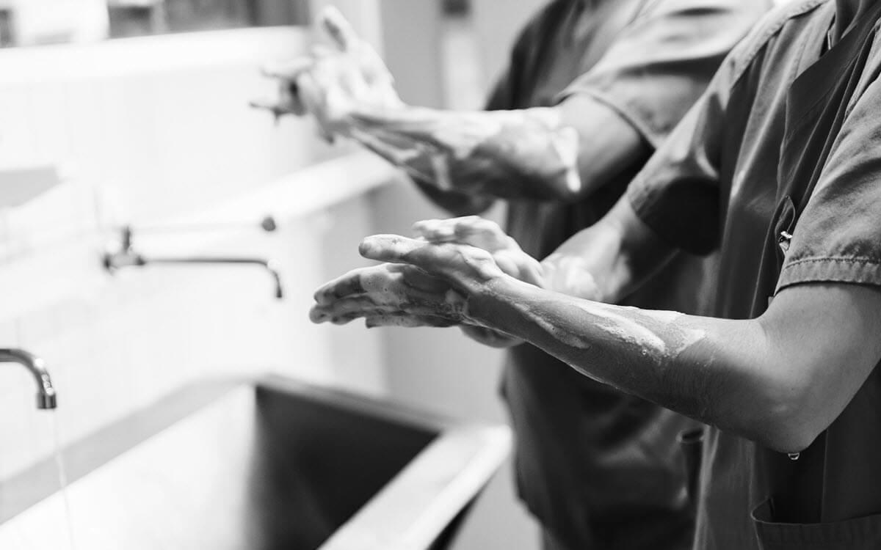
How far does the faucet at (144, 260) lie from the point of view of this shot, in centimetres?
approx. 173.6 centimetres
